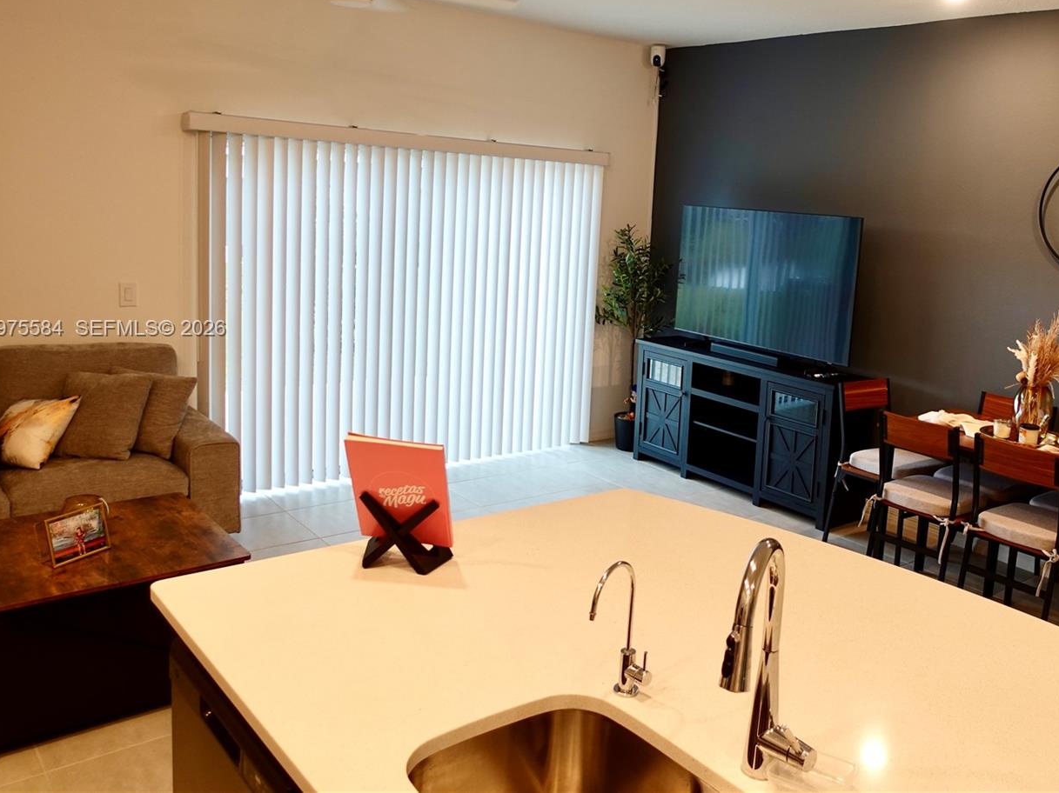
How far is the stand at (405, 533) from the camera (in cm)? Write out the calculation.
Edge pixels: (363, 554), (453, 554)
Actual size ≈ 20.5 cm
Size in pixels = 453 − 363 = 90 px
Focal length ≈ 930 px
Distance from the camera = focal length × actual size / size in pixels = 930 × 20.5 / 90 = 211.8 cm
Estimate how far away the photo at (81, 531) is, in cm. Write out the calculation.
Edge pixels: (47, 543), (107, 524)
Actual size ≈ 20.4 cm
Size in pixels = √((107 − 47)² + (543 − 524)²) = 63 px
Distance from the camera = focal length × actual size / size in pixels = 930 × 20.4 / 63 = 301.1 cm
